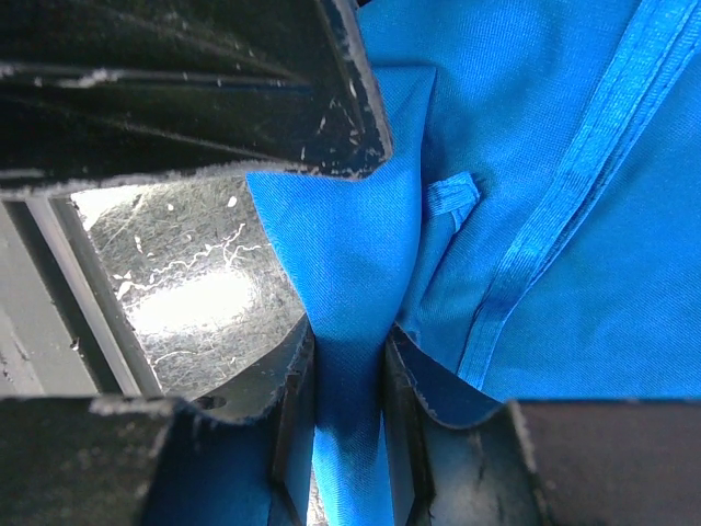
Along the gripper's pointing direction, the blue cloth at [527, 229] lies ahead of the fingertips by 0.2 inches.
To center on the blue cloth at [527, 229], the arm must translate right.
